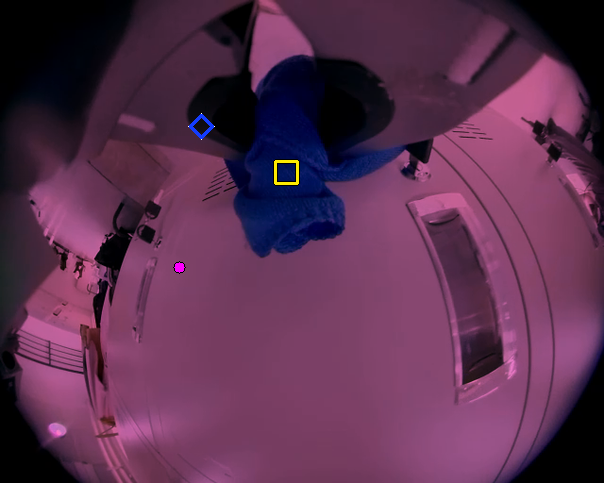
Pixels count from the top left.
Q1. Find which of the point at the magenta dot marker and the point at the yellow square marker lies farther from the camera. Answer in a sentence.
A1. Checking the point at the magenta dot marker against the point at the yellow square marker, the farther from the camera turns out to be the point at the magenta dot marker.

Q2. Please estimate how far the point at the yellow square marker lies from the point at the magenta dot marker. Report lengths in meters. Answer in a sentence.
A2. Between the point at the yellow square marker and the point at the magenta dot marker, the distance is 0.13 metres.

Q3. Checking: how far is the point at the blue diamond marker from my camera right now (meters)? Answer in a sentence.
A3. The camera sees the point at the blue diamond marker at a depth of 0.03 metres.

